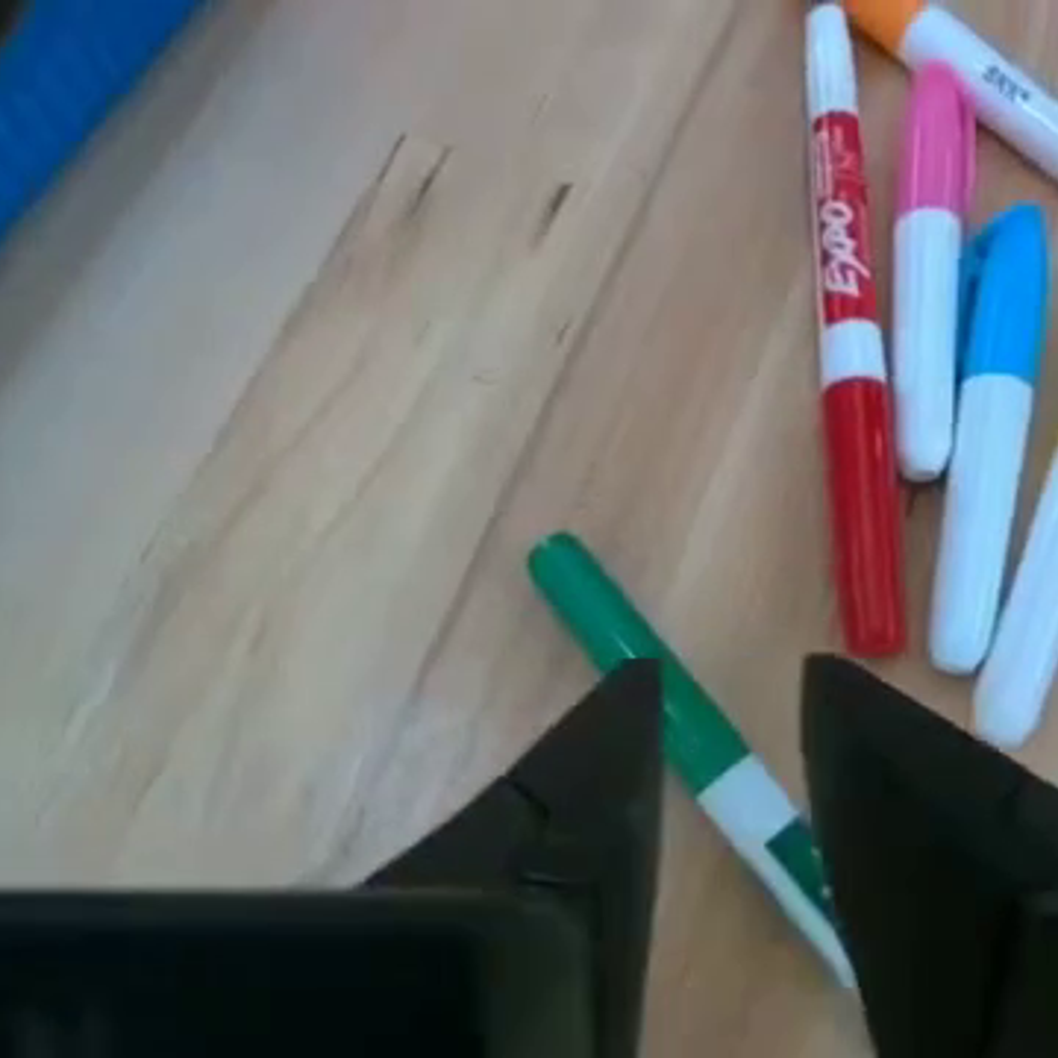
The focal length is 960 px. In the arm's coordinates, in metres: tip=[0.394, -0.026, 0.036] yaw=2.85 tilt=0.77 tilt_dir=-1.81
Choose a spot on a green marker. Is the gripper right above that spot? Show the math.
Green marker: at (736, 789)
Going straight down, the gripper lands at: (734, 760)
Gap right in the image: about -0.001 m
Gap up in the image: about -0.004 m
Image right, in the arm's axes = (cos(yaw), sin(yaw)) = (cos(2.85), sin(2.85)) = (-0.958, 0.287)
Image up, in the arm's axes = (-sin(yaw), cos(yaw)) = (-0.287, -0.958)
Move = gap right * image right + gap up * image up = -0.001 * (-0.958, 0.287) + (-0.004) * (-0.287, -0.958) = (0.002, 0.004) m
Target = tip + move = (0.394, -0.026) + (0.002, 0.004) = (0.396, -0.022) m
Length of the move = sqrt(0.002^2 + 0.004^2) = 0.004 m
Lined up (within 0.02 m)? 0.004 < 0.02, so yes
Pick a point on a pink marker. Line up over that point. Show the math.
Pink marker: at (936, 145)
Going straight down, the gripper lands at: (734, 760)
Gap right in the image: about 0.041 m
Gap up in the image: about 0.113 m
Image right, in the arm's axes = (cos(yaw), sin(yaw)) = (cos(2.85), sin(2.85)) = (-0.958, 0.287)
Image up, in the arm's axes = (-sin(yaw), cos(yaw)) = (-0.287, -0.958)
Move = gap right * image right + gap up * image up = 0.041 * (-0.958, 0.287) + 0.113 * (-0.287, -0.958) = (-0.072, -0.096) m
Target = tip + move = (0.394, -0.026) + (-0.072, -0.096) = (0.322, -0.122) m
Length of the move = sqrt((-0.072)^2 + (-0.096)^2) = 0.120 m
Lined up to begin with (within 0.02 m)? 0.120 >= 0.02, so no
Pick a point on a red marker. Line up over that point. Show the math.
Red marker: at (859, 424)
Going straight down, the gripper lands at: (734, 760)
Gap right in the image: about 0.022 m
Gap up in the image: about 0.055 m
Image right, in the arm's axes = (cos(yaw), sin(yaw)) = (cos(2.85), sin(2.85)) = (-0.958, 0.287)
Image up, in the arm's axes = (-sin(yaw), cos(yaw)) = (-0.287, -0.958)
Move = gap right * image right + gap up * image up = 0.022 * (-0.958, 0.287) + 0.055 * (-0.287, -0.958) = (-0.037, -0.046) m
Target = tip + move = (0.394, -0.026) + (-0.037, -0.046) = (0.357, -0.072) m
Length of the move = sqrt((-0.037)^2 + (-0.046)^2) = 0.059 m
Lined up to begin with (within 0.02 m)? 0.059 >= 0.02, so no
